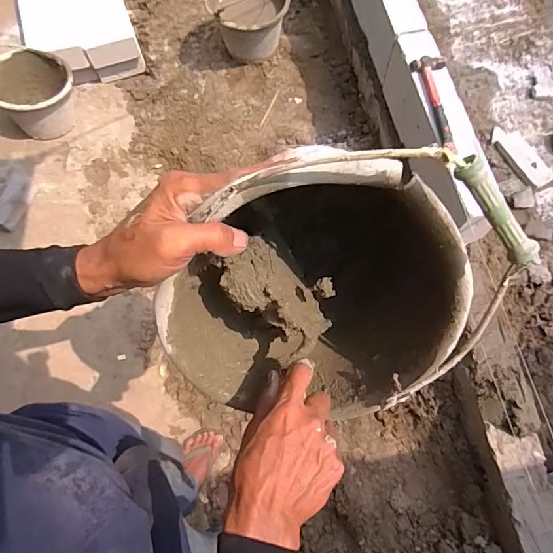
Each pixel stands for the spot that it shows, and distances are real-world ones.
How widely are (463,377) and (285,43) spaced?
1307 millimetres

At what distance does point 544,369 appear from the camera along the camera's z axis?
113.6cm

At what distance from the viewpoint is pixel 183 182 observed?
0.311 m

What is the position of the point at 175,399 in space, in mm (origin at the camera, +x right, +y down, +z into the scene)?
(-308, 376, 1309)

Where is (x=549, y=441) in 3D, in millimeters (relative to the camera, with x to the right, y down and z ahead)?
(725, 439, 1108)

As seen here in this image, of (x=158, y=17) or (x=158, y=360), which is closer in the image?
(x=158, y=360)

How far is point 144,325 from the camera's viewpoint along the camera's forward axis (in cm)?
138.4

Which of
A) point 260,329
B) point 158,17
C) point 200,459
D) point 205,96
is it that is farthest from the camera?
point 158,17

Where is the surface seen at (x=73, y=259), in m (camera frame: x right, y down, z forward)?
(-0.155, -0.013, 0.332)

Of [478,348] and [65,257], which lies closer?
[65,257]

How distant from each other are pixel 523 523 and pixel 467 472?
15.3 cm

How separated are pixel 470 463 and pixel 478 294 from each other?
0.412 m

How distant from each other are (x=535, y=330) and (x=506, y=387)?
28.1cm

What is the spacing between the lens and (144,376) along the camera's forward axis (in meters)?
1.327

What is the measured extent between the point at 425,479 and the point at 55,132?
160.5cm

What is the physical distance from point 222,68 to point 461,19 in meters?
0.817

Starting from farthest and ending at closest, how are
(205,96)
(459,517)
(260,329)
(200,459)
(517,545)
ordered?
(205,96) > (200,459) > (459,517) > (517,545) > (260,329)

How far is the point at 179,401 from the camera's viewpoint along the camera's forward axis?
130.8 centimetres

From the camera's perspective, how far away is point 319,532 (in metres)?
1.146

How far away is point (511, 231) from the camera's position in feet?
0.862

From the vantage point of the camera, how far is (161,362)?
134.8cm

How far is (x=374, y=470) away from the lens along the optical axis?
1135 millimetres

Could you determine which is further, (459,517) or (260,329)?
(459,517)
